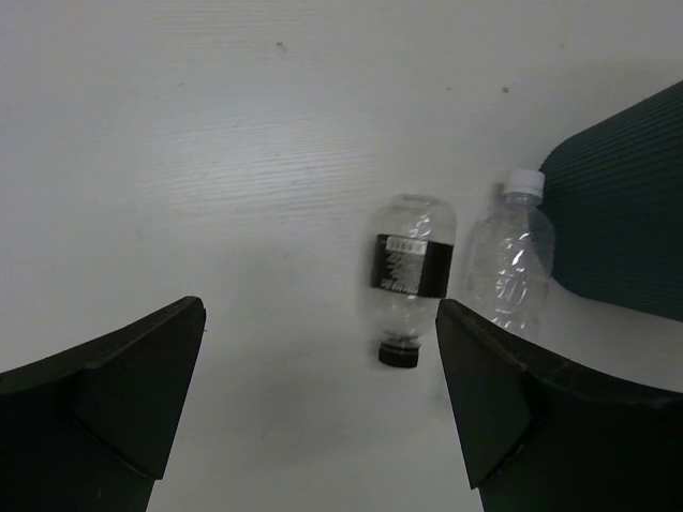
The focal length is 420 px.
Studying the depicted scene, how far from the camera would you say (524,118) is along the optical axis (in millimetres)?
385

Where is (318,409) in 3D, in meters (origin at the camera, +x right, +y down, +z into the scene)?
(-0.019, 0.131, 0.356)

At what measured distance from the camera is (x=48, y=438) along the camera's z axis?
0.232ft

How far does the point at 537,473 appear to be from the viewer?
7.5 cm

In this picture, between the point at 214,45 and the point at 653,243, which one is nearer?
the point at 653,243

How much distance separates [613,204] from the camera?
28.1 cm

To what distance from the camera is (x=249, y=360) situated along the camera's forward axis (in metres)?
0.34

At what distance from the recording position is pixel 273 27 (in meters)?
0.34

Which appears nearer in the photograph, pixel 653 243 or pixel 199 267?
pixel 653 243

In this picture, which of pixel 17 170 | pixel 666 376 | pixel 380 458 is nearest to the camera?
pixel 17 170

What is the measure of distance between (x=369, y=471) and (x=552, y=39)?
0.42 meters

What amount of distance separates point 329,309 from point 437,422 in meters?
0.14

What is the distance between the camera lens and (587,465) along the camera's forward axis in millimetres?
62

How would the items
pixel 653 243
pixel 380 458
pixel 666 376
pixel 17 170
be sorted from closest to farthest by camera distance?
pixel 653 243, pixel 17 170, pixel 380 458, pixel 666 376

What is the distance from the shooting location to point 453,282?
37.5 centimetres

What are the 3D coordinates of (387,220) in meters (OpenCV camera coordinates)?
(0.036, -0.028, 0.327)

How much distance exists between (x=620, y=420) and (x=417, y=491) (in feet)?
1.22

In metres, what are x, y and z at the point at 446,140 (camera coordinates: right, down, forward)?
(0.092, -0.101, 0.372)

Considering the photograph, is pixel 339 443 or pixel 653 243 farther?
pixel 339 443

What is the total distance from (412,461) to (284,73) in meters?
0.35

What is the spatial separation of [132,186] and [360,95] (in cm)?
20.1

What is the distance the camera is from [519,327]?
0.34 meters

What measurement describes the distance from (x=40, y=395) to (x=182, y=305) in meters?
0.07
